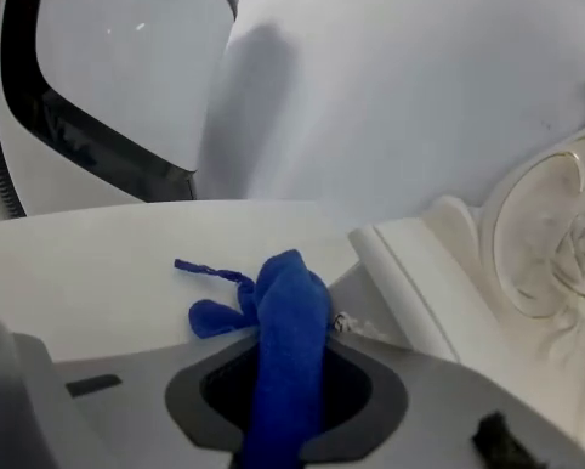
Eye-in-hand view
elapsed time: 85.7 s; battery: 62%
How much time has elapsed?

The elapsed time is 85.7 s.

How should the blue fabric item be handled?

Grip its soft body gently but firmly, and keep the thin strap from snagging.

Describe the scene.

A soft blue fabric item with a thin strap is held at a dark gripper opening near the bottom of the view. Behind it are a pale surface and a white wall, with a dark-framed panel at the upper left. Ornate cream-colored carved molding is on the right.

Using depth, how far is point (398, 80) from point (229, 91)? Roughly is fine.

Roughly 44 cm.

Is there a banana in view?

No, there isn't.

how much deeper in the frame is point (146, 270) than the cloth at (278, 351)
Roughly is fine.

That's about 2 cm.

Please give distance of point (270, 143) from the cloth at (278, 351). Roughly is fine.

I get 33 cm.

